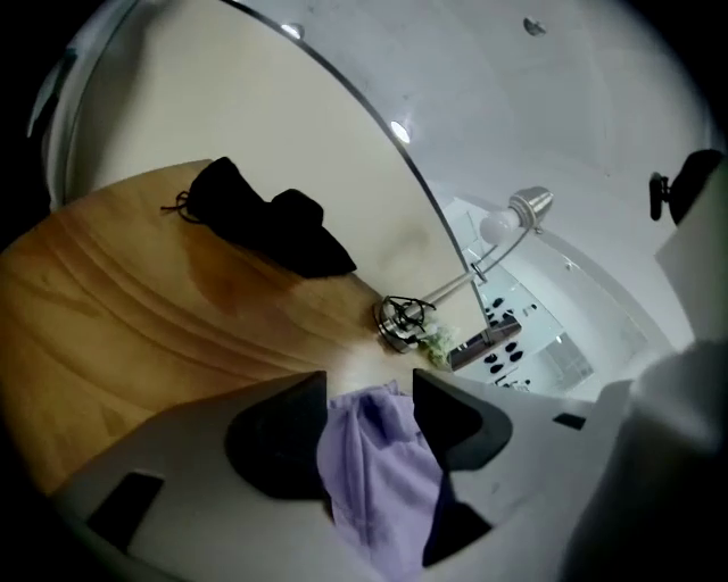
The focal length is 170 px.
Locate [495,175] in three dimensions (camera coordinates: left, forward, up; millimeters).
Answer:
(-1931, 1977, 1719)

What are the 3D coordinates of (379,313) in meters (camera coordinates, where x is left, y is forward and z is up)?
(-0.023, 0.365, -0.054)

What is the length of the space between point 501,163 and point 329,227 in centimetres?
315.9

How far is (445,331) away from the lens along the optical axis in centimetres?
53.5

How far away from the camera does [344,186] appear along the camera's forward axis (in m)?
0.303

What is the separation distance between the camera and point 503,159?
1.831 m

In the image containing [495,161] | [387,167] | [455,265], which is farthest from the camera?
[495,161]

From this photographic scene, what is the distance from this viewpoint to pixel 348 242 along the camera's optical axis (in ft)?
1.243

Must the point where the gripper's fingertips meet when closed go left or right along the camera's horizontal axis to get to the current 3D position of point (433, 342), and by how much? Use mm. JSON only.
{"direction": "right", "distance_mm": 205}

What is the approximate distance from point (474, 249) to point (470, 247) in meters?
0.161

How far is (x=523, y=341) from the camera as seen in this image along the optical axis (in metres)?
2.339

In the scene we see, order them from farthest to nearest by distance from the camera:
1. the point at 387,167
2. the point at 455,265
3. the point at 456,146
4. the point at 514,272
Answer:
the point at 514,272, the point at 456,146, the point at 455,265, the point at 387,167

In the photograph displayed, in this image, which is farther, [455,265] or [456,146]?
[456,146]

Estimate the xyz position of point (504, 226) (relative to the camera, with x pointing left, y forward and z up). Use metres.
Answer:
(-0.190, 0.196, 0.086)

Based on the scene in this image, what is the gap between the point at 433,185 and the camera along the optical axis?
126.28 inches

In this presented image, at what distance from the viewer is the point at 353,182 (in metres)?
0.301

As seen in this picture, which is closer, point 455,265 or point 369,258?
point 369,258

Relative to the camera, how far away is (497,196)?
184.4 centimetres

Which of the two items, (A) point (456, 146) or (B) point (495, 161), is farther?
(A) point (456, 146)

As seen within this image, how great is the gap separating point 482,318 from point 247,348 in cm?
91.0

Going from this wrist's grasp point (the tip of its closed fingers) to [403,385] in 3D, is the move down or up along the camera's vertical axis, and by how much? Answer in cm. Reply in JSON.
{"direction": "down", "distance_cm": 12.9}

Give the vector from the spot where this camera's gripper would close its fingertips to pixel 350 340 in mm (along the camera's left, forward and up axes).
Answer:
(35, 150, -29)

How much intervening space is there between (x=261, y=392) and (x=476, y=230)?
4.319 meters

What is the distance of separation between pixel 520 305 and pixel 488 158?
106.69 inches

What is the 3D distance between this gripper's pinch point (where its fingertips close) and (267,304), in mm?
142

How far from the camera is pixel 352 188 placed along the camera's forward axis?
0.307m

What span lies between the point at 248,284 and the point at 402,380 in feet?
0.981
